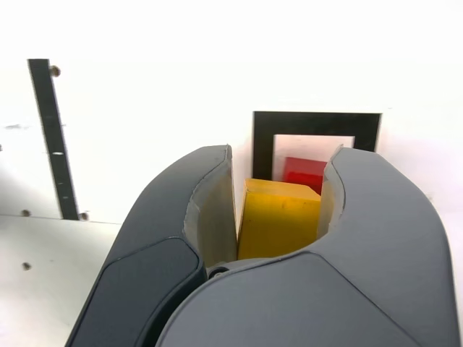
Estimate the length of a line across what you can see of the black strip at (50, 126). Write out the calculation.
Real span ≈ 14.9 cm
Endpoints: (37, 59), (69, 219)
Apparent span = √((69 − 37)² + (219 − 59)²) = 163 px
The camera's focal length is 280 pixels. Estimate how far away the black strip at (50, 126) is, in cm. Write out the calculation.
Distance = focal length × real span / apparent span = 280 × 14.9 / 163 = 25.6 cm
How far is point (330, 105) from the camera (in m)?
0.216
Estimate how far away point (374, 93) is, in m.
0.210
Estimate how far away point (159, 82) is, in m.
0.228
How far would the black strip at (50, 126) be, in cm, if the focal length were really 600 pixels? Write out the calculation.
Distance = focal length × real span / apparent span = 600 × 14.9 / 163 = 54.8 cm
